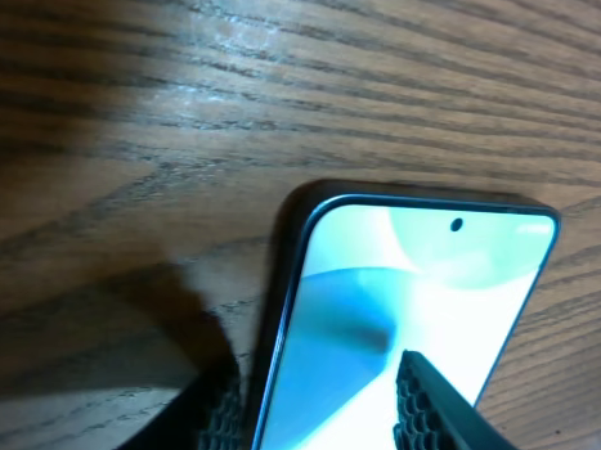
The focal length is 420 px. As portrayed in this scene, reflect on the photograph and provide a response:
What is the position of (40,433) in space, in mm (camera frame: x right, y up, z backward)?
(-53, -43, -85)

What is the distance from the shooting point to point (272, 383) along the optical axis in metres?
0.094

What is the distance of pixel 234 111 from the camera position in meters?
0.073

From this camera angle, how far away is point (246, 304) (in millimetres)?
91

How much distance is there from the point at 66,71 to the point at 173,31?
0.017 m

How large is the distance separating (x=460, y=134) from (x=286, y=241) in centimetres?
4.7

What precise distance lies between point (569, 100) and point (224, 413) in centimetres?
11.1

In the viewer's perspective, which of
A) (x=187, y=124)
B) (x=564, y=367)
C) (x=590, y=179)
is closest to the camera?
(x=187, y=124)

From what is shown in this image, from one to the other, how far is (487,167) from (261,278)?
6.1 cm

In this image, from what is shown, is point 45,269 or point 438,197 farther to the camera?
point 438,197

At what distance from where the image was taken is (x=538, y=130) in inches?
4.10

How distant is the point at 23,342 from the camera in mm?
75

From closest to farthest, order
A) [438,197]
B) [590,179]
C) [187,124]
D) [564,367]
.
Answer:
[187,124], [438,197], [590,179], [564,367]

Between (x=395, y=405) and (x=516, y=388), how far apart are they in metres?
0.074

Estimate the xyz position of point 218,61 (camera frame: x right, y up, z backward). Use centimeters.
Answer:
(-1.3, 2.7, -6.8)

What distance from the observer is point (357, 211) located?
0.082 metres

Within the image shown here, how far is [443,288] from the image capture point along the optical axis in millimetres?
100

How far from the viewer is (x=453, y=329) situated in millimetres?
109

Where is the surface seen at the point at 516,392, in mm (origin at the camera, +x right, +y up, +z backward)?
(84, -65, -160)

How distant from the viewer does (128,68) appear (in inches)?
2.51

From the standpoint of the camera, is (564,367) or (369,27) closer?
(369,27)

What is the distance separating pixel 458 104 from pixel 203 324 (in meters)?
0.073
